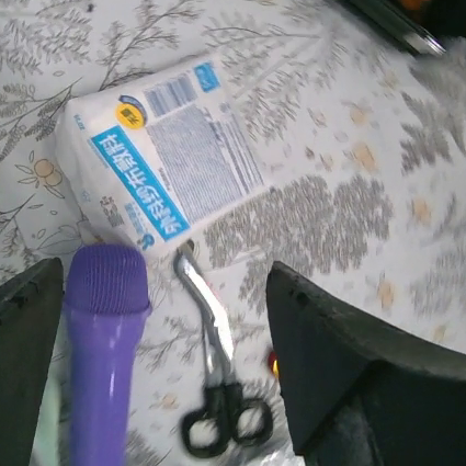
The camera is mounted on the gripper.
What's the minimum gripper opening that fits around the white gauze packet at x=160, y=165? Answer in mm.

Just about 104 mm.

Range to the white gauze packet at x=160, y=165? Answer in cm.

Roughly 26.4 cm.

